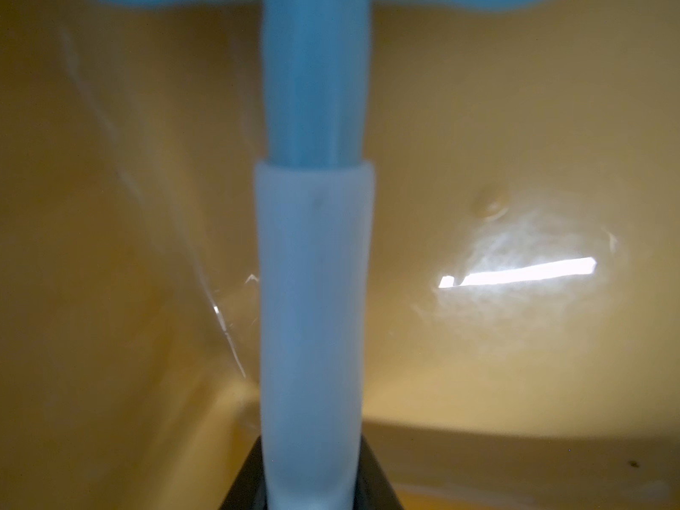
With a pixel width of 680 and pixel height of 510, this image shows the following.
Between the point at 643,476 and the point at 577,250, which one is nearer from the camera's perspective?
the point at 577,250

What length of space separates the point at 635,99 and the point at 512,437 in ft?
0.31

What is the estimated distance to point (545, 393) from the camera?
0.08 meters

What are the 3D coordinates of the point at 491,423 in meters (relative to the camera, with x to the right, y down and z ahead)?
(0.048, 0.051, 0.095)

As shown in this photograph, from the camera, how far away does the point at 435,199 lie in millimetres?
55

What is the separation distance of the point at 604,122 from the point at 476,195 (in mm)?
18

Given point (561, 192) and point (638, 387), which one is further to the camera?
point (638, 387)

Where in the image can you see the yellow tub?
(83, 265)

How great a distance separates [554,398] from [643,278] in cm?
4.0

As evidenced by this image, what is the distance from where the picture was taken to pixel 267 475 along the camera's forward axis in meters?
0.07

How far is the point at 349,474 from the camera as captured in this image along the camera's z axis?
0.07 m

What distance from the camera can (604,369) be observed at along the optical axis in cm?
7.4

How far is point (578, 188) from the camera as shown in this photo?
0.173 ft

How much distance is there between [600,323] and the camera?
0.07 meters

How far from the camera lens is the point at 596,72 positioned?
0.04m

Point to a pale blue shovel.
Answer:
(313, 287)

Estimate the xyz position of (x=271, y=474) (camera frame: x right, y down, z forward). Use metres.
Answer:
(-0.016, 0.048, 0.063)

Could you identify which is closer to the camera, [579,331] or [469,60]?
[469,60]
